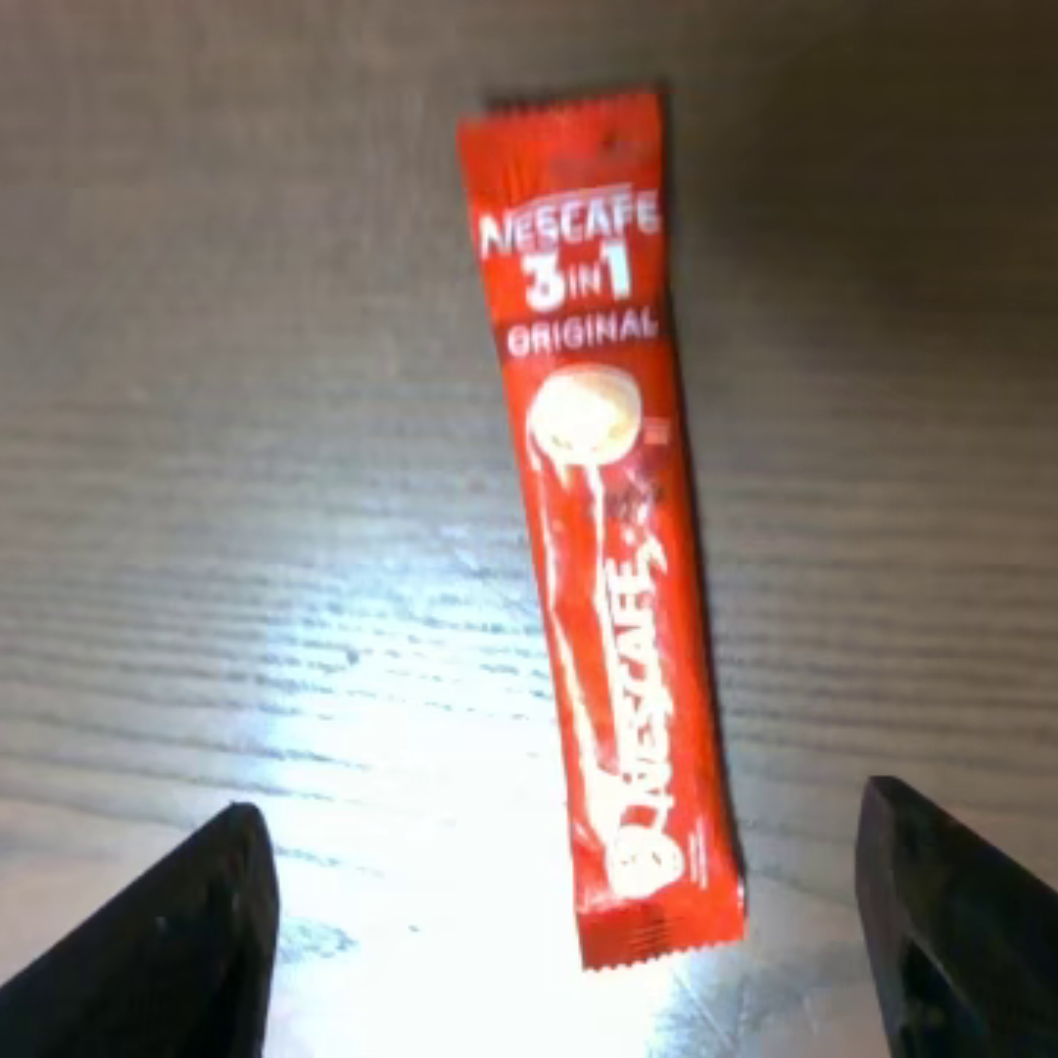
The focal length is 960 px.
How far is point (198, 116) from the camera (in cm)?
16.7
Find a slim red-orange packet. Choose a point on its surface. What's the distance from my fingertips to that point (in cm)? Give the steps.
Where the fingertips would meet: at (539, 875), depth: about 9.5 cm
Slim red-orange packet: at (565, 189), depth: about 15.4 cm
Ahead = object depth - fingertip depth = 15.4 - 9.5 = 5.9 cm
Right of the fingertips: about 0.4 cm
Down from the fingertips: about -8.9 cm
Total distance = sqrt(ahead^2 + right^2 + down^2) = sqrt(5.9^2 + 0.4^2 + (-8.9)^2) = 10.7 cm
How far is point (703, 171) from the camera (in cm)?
15.9
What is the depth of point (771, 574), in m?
0.173
